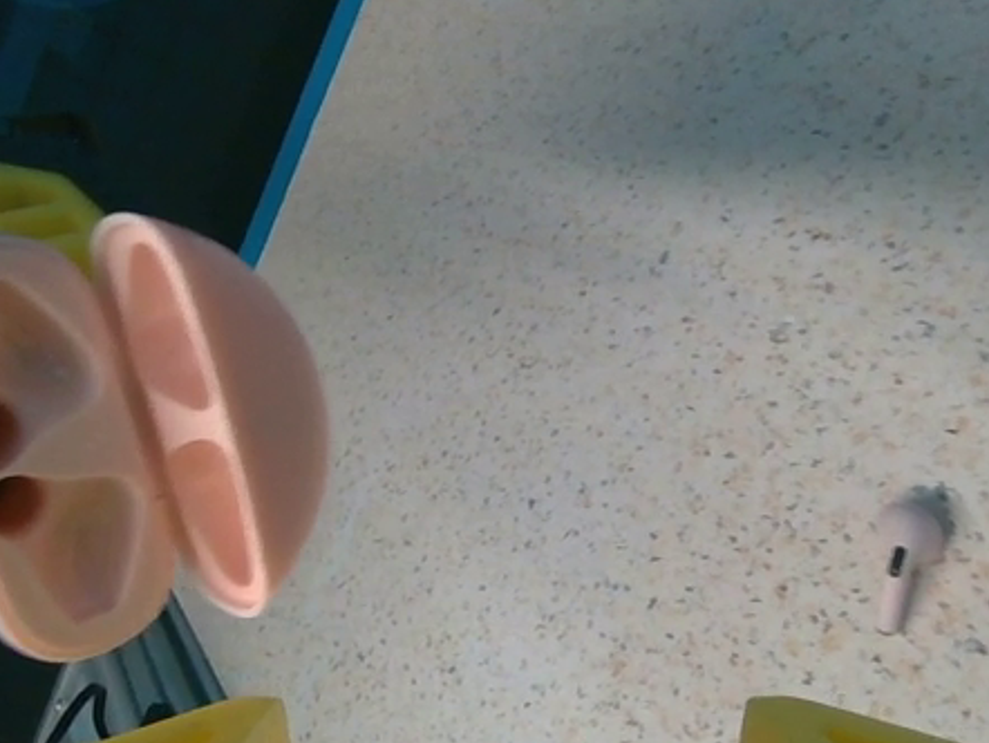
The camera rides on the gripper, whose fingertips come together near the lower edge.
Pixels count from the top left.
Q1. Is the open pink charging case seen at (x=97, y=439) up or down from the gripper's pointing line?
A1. Up

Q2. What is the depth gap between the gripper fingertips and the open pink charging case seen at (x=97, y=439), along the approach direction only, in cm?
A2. 1.6 centimetres

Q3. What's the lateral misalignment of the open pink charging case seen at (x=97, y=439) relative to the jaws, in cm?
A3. 4.5 centimetres left

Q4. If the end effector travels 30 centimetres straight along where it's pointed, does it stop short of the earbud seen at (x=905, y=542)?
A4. No

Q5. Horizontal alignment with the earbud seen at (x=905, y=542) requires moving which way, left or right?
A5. Right

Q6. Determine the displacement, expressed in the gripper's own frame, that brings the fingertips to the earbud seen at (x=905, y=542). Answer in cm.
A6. 9.7 centimetres right, 5.0 centimetres down, 10.9 centimetres forward

